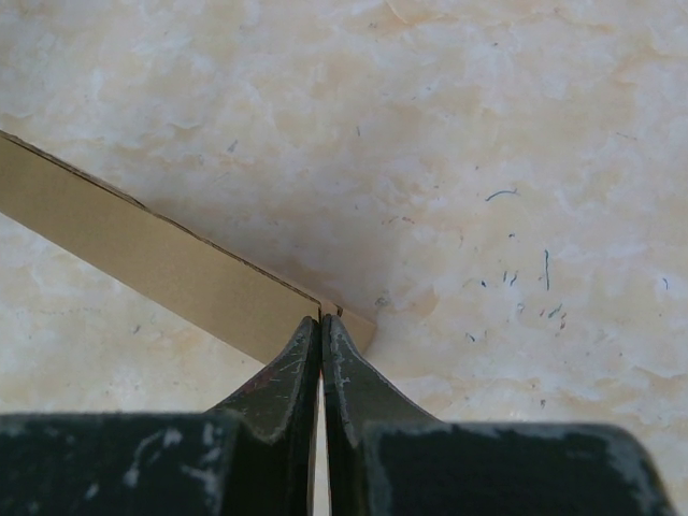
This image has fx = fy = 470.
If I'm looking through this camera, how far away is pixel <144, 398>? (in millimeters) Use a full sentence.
Pixel <144, 398> sits 306 mm from the camera.
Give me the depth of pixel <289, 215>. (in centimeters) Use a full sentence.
Pixel <289, 215> appears at a camera distance of 32 cm.
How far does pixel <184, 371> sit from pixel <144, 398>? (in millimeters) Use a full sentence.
Measured point to point, pixel <144, 398> and pixel <184, 371> are 33 mm apart.
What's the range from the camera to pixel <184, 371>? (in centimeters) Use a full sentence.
The distance from the camera to pixel <184, 371> is 31 cm.
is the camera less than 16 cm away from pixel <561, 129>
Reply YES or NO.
NO.
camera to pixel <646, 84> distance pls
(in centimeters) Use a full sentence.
Measured from the camera, pixel <646, 84> is 30 cm away.
